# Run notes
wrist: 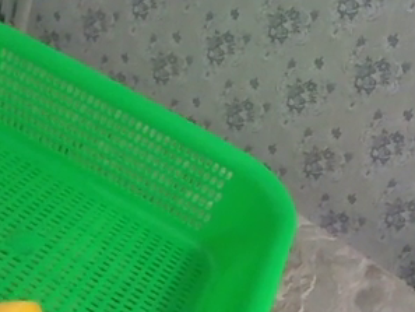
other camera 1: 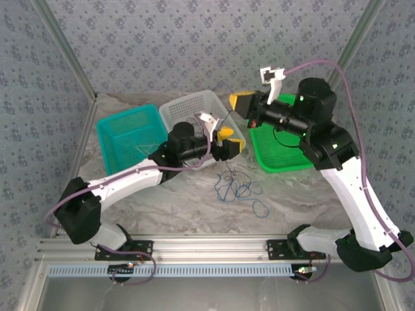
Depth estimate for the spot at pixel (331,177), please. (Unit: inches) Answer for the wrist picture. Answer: approx. 26.4 inches
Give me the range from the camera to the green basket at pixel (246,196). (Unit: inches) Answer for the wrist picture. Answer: approx. 19.2 inches
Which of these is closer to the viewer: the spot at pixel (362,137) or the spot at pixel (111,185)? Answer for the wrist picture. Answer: the spot at pixel (111,185)
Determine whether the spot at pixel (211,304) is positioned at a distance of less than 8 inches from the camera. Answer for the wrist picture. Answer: no
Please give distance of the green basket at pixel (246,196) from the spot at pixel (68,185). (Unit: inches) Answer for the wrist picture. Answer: approx. 6.6 inches
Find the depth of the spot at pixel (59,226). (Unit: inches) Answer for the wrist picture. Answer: approx. 18.9 inches
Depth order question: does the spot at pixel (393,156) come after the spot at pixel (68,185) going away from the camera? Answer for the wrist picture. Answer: yes
